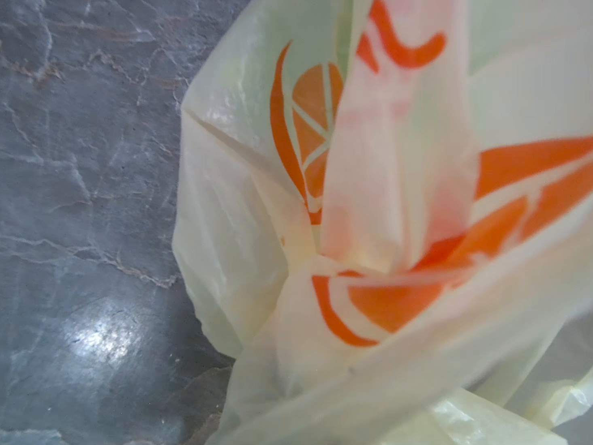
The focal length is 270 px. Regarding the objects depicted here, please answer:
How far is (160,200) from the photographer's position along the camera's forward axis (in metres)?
0.105

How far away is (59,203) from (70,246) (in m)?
0.015

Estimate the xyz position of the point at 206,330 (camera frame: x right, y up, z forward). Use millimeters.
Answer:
(-37, -41, 111)

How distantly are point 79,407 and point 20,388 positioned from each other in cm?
2.0

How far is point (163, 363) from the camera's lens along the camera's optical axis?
10.6 centimetres

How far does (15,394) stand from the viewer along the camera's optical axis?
92mm

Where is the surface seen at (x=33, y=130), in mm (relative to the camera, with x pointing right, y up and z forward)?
(-93, 30, 93)

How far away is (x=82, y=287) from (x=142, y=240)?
2.5cm

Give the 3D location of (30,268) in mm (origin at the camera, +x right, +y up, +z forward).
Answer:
(-93, -15, 93)

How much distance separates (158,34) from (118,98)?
0.029 metres

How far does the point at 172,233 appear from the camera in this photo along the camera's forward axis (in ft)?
0.351

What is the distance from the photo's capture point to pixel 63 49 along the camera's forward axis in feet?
0.314

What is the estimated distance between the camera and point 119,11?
10.1cm

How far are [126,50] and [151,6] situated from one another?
19 millimetres

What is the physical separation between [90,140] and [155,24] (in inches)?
1.96

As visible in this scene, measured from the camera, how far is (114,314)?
0.330 ft

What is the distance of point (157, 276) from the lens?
0.105 metres

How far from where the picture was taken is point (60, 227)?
95 millimetres
